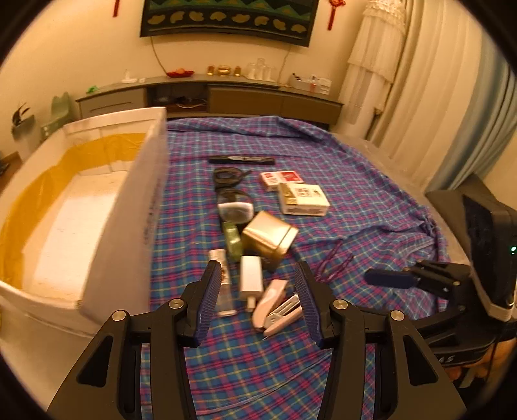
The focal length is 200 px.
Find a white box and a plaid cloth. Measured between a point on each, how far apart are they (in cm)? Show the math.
White box: pixel (299, 199), depth ≈ 29.4 cm
Plaid cloth: pixel (241, 375), depth ≈ 14.0 cm
Gap in the image plane ≈ 18.9 cm
Depth gap = 29.4 - 14.0 = 15.4 cm
Distance = sqrt(gap in the image plane^2 + depth gap^2) = sqrt(18.9^2 + 15.4^2) = 24.4 cm
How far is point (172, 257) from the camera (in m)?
0.218
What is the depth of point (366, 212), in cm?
33.5
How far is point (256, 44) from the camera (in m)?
1.254
